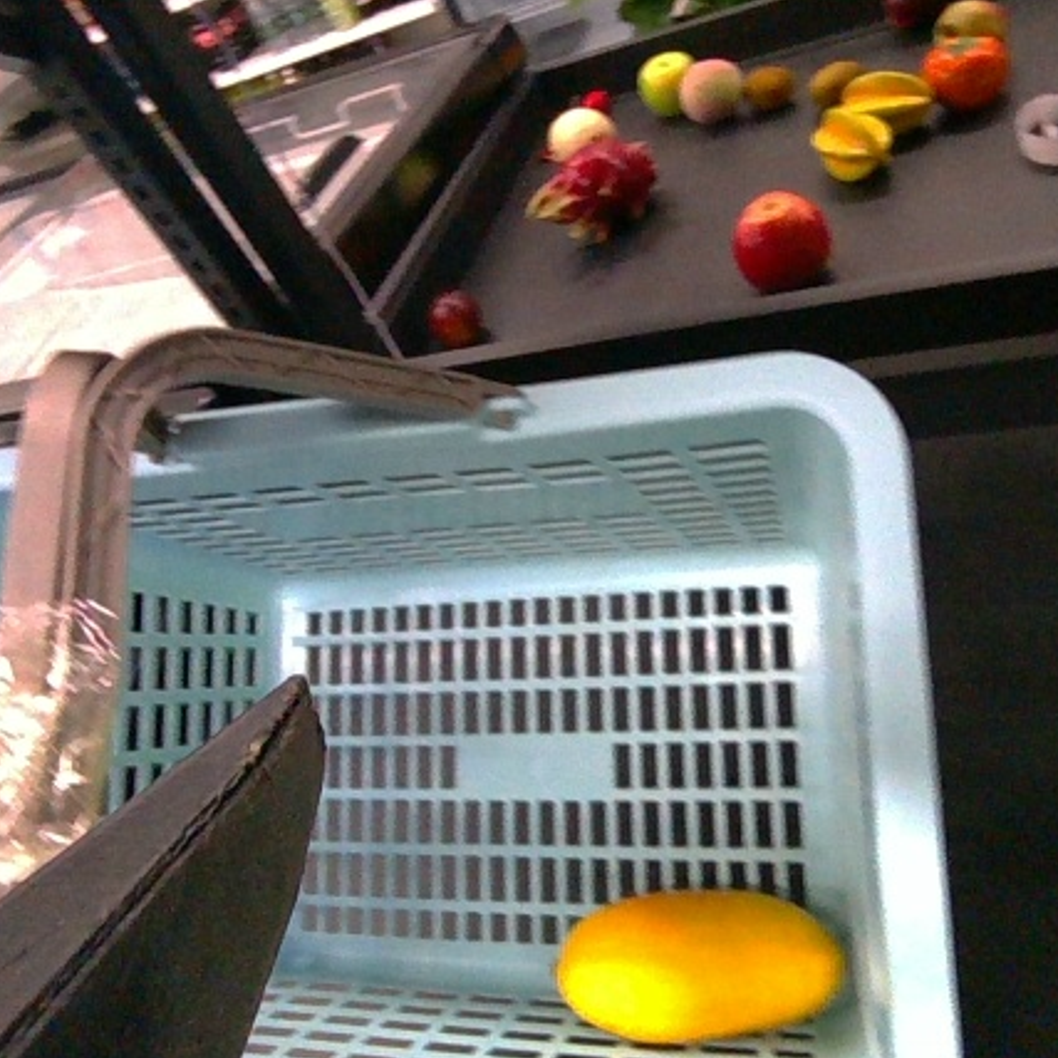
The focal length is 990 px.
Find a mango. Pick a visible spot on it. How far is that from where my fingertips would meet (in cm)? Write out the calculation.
Where the fingertips would meet: pixel (698, 702), depth ≈ 10.0 cm
Mango: pixel (697, 967), depth ≈ 39.2 cm
Forward = object depth - fingertip depth = 39.2 - 10.0 = 29.2 cm
Right of the fingertips ≈ 2.3 cm
Down from the fingertips ≈ 17.2 cm
Total distance = sqrt(forward^2 + right^2 + down^2) = sqrt(29.2^2 + 2.3^2 + 17.2^2) = 34.0 cm
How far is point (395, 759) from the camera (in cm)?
53.1
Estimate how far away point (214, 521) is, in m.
0.448
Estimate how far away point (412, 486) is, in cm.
39.1
